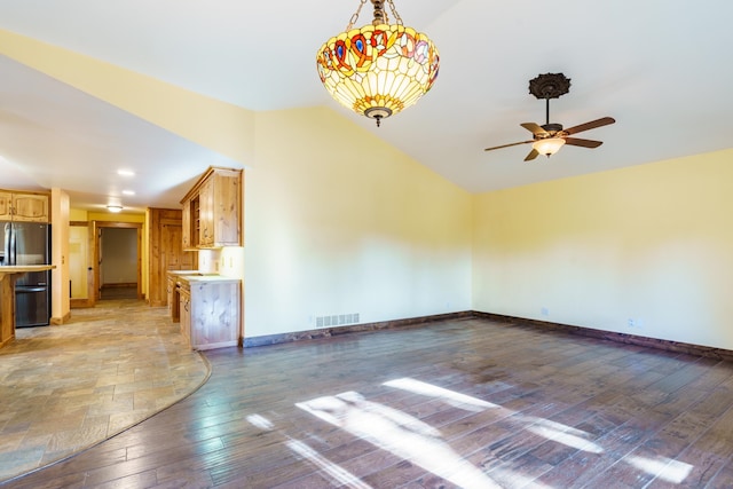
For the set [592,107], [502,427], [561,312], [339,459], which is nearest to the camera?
[339,459]

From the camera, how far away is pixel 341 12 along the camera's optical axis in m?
2.87

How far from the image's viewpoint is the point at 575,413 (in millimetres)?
2824

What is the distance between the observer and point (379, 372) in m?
3.79

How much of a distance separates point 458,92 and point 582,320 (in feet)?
13.6

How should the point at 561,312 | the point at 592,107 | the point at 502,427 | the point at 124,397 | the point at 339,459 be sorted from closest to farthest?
the point at 339,459, the point at 502,427, the point at 124,397, the point at 592,107, the point at 561,312

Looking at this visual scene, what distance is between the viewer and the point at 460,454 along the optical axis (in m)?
2.25

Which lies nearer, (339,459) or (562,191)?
(339,459)

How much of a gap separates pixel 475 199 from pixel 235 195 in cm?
482

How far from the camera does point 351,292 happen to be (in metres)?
5.68

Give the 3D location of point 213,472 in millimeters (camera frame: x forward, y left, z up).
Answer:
(2055, 896, -1335)

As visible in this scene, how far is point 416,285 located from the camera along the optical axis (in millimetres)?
6457

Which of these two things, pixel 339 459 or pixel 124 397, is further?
pixel 124 397

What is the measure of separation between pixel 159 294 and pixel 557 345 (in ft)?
27.9

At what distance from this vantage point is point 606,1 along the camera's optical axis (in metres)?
2.84

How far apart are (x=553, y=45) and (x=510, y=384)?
331 centimetres

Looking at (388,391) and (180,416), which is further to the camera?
(388,391)

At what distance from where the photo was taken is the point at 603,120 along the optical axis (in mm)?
3113

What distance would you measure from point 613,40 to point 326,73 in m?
2.97

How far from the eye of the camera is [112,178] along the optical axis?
18.0ft

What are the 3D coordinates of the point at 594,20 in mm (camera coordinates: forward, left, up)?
(3014, -1964, 1929)

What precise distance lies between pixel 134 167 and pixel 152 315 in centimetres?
366

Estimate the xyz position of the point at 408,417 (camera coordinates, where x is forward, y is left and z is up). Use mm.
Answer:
(2748, -328, -1355)
